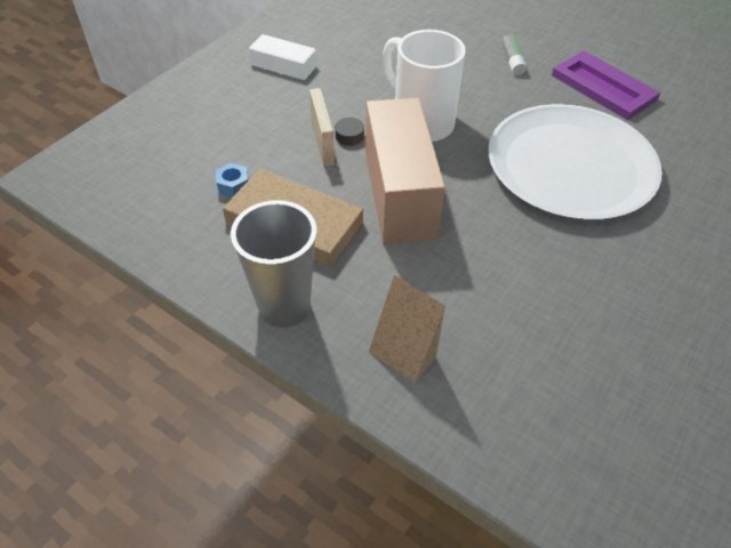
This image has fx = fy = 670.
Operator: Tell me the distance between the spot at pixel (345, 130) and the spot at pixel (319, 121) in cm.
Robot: about 5 centimetres
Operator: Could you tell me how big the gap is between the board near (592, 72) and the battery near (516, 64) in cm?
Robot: about 3 centimetres
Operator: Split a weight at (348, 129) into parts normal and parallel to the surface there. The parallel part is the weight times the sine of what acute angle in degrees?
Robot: about 1°
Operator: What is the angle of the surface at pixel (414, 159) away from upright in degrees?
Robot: about 90°
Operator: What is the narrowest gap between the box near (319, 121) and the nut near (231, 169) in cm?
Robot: about 8 centimetres
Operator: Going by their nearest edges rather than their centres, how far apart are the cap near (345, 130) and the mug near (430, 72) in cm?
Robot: about 4 centimetres
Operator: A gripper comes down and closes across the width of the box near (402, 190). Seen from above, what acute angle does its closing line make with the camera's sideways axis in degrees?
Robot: about 8°
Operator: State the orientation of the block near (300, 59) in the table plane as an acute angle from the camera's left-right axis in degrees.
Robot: about 24°
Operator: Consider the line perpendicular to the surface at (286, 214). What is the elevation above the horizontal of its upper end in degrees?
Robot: about 6°
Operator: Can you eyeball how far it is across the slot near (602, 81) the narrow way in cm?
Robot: about 3 centimetres
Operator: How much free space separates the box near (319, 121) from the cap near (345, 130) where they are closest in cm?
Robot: about 1 centimetre
